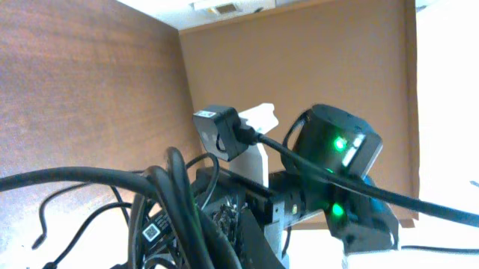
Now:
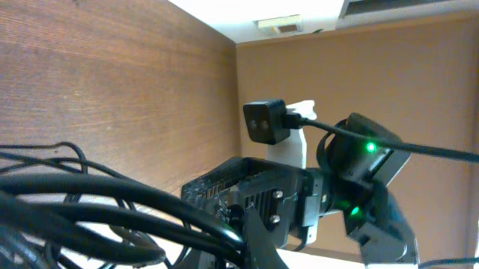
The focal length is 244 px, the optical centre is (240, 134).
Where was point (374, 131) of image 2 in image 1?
moved
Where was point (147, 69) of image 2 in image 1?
[67, 62]
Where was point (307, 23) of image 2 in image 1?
[245, 2]
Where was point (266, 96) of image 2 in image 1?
[216, 81]
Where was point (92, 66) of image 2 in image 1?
out of view
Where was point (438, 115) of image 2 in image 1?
[379, 81]
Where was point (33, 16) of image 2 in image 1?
out of view
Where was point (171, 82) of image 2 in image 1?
[101, 75]
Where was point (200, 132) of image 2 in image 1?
[148, 126]
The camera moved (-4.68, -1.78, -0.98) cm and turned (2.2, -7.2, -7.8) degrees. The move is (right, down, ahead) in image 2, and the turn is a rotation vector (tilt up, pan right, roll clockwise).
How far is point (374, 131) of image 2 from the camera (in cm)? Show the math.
Match in image 1: it moved, so can't triangulate
Estimated depth ≈ 24.1 cm
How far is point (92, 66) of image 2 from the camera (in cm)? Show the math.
Match in image 1: out of view, so can't triangulate
Estimated depth ≈ 33.8 cm
